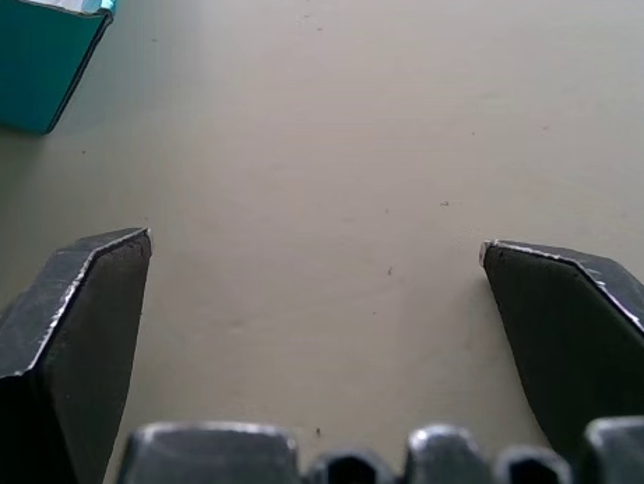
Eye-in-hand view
What's the distance from my viewpoint to pixel x=21, y=25? 9.2 cm
Which is closest to the camera between pixel x=275, y=255 and pixel x=104, y=432? Pixel x=104, y=432
What is the true 3D distance from pixel x=623, y=241 to pixel x=50, y=28? 11.9 cm
distance from pixel x=275, y=255 to pixel x=104, y=432? 5.3 cm
Which object lies further away from the lens, pixel x=231, y=88 or pixel x=50, y=28? Pixel x=231, y=88
Report the depth value at pixel x=566, y=424. 8.2 cm
